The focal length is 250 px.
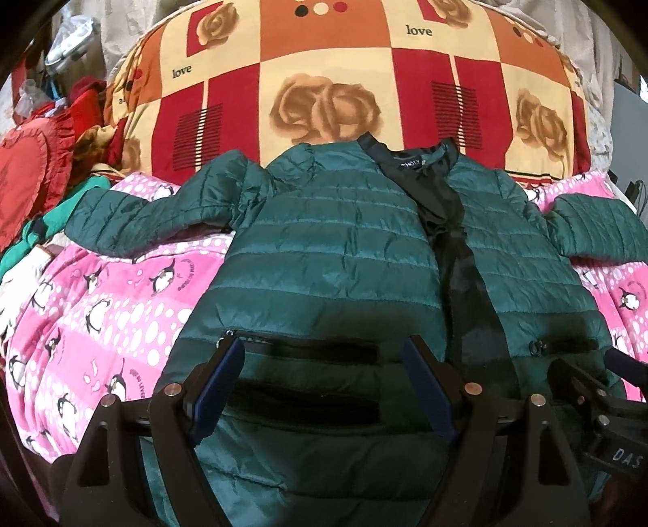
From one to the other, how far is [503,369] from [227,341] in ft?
0.609

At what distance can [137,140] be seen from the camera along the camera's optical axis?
0.407 m

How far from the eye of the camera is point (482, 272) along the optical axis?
0.692 ft

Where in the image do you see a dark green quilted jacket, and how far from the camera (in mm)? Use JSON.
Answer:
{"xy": [324, 243], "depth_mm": 237}

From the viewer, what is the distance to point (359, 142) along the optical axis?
0.379 meters

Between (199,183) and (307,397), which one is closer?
(307,397)

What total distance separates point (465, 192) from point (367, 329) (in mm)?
306

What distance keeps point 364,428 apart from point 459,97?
0.542 meters

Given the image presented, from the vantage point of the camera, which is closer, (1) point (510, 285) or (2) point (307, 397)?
(2) point (307, 397)

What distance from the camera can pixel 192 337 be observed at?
6.72 inches

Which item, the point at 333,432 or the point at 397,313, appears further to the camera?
the point at 397,313

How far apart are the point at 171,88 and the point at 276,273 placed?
0.558m

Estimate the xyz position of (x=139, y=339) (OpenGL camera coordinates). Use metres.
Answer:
(-0.179, -0.066, -0.187)

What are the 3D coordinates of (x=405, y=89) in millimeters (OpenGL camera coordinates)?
(149, 337, -354)

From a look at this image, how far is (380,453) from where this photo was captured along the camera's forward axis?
0.361 feet

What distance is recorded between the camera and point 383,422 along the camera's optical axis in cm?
12.5

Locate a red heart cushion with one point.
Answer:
(28,178)

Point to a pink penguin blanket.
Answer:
(101, 316)

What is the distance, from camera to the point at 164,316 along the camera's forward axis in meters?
0.202

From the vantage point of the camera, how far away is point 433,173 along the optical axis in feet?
1.165
